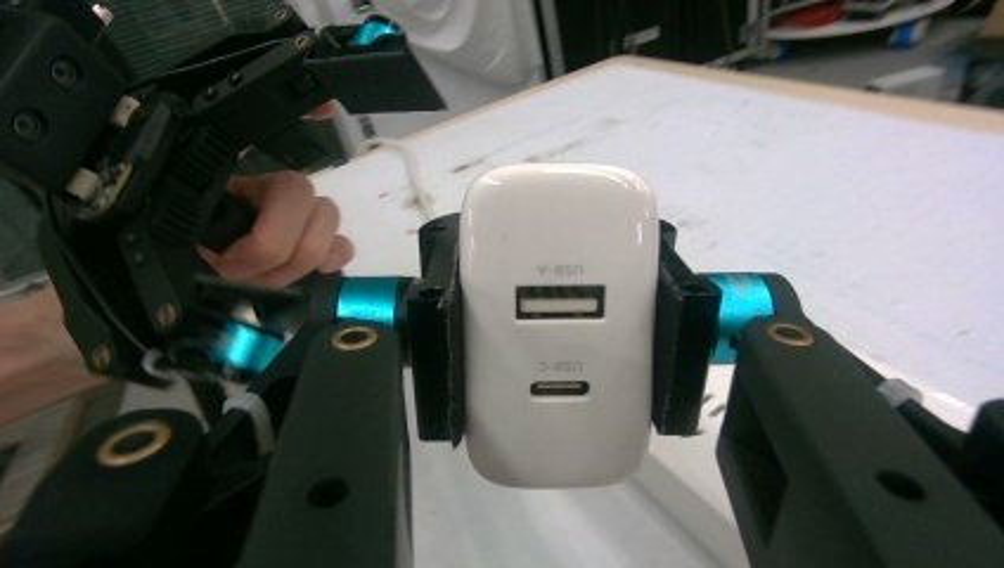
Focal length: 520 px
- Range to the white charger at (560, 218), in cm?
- 9.1 centimeters
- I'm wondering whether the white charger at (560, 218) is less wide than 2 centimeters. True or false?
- false
